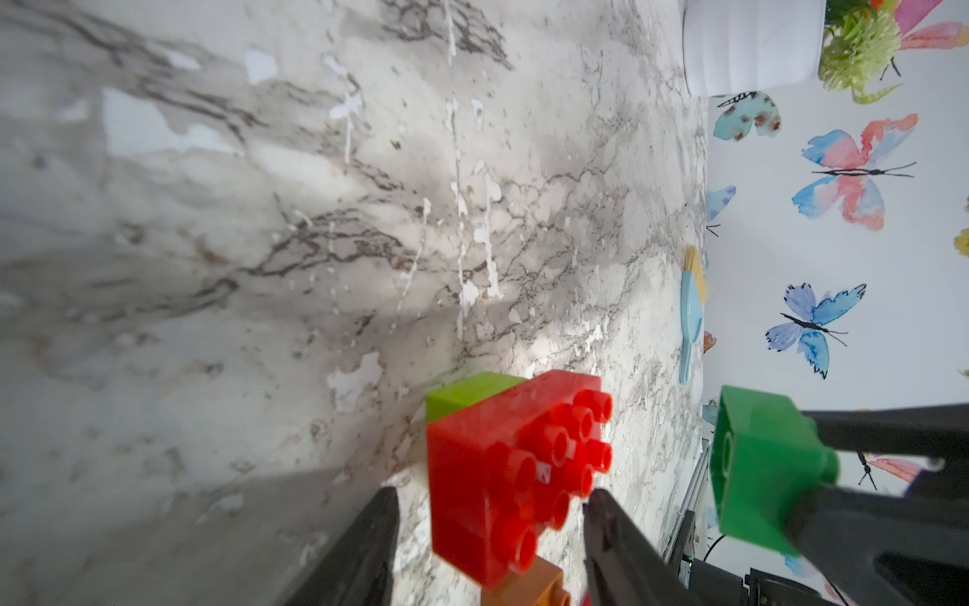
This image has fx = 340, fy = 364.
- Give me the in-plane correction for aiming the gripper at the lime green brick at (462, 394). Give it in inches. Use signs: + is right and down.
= -0.3, -0.8
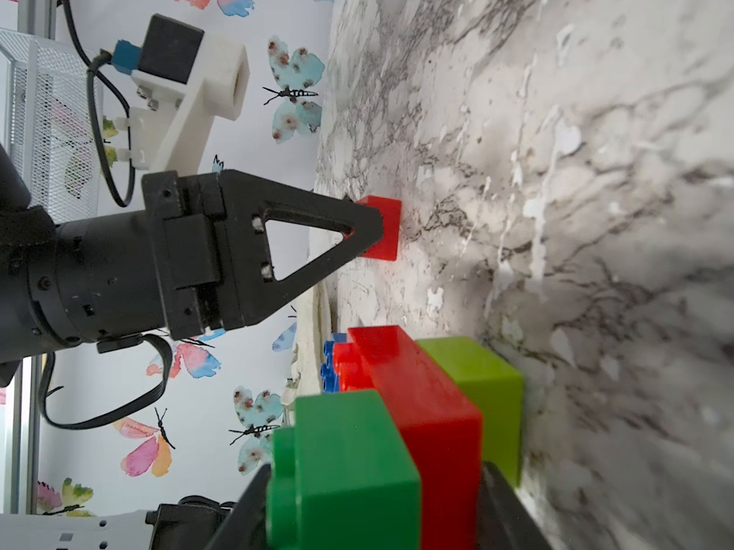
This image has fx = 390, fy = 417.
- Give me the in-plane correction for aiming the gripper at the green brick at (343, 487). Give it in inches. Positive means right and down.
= -0.2, -1.3
